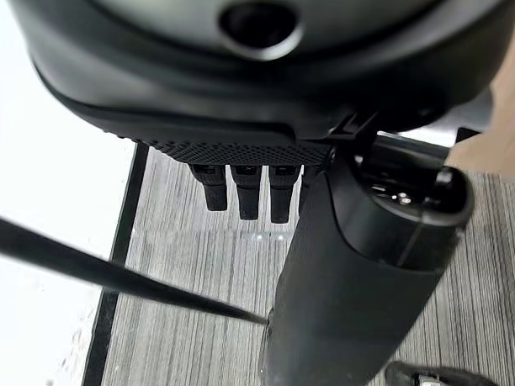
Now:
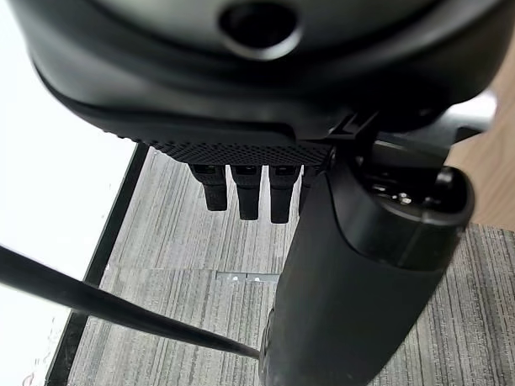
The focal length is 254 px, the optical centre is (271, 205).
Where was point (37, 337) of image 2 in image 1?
[78, 297]
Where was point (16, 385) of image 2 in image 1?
[64, 341]
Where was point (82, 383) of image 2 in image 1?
[125, 335]
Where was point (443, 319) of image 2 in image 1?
[459, 268]
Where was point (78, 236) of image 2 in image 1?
[101, 202]
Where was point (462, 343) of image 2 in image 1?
[475, 288]
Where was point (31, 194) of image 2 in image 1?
[52, 162]
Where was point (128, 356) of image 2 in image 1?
[165, 310]
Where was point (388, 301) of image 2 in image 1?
on the gripper
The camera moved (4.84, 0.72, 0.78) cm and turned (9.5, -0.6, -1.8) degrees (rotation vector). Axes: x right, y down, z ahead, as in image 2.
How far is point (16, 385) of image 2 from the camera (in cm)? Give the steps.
Same point in image 1: (64, 341)
Lens distortion: too large to triangulate
Estimated depth ≈ 42.3 cm
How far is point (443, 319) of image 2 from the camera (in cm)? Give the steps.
Same point in image 1: (459, 268)
Lens distortion: small
With the camera's turn undone = (459, 268) rotated by (-9.5, 0.6, 1.8) degrees = (472, 322)
Disparity in x = 472 - 443 = 29 px
Pixels from centre = 472 - 271 = 201 px
Depth = (focal length × move right - pixels from centre × move ahead) / disparity = (254 × 4.84 - 201 × 0.78) / 29 = (1229.36 - 156.78) / 29 = 1072.58 / 29 = 37.0 cm
